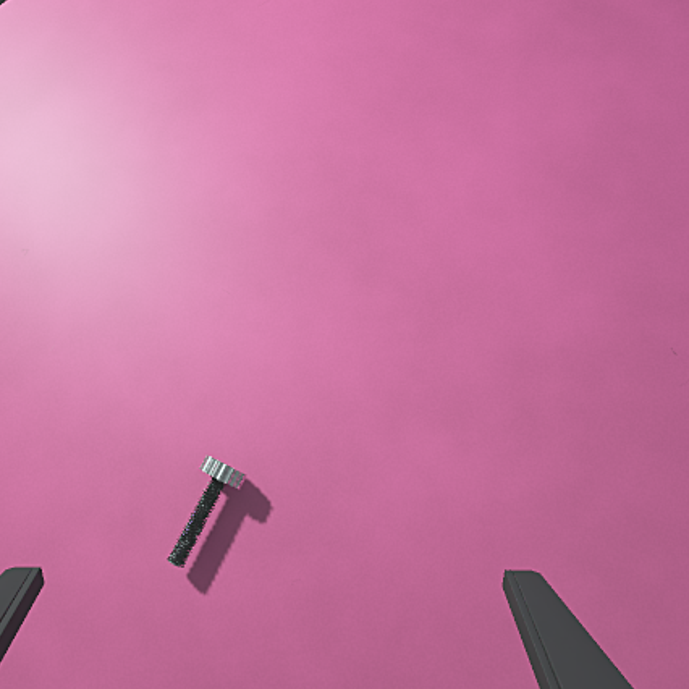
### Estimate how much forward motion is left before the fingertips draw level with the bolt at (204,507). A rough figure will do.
5 centimeters.

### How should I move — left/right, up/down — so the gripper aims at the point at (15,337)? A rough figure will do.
Left 10 centimeters and up 2 centimeters.

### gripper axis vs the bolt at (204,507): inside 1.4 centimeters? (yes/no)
No.

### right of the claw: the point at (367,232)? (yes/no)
Yes.

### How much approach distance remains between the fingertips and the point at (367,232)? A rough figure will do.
11 centimeters.

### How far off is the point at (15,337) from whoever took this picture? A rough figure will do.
22 centimeters.

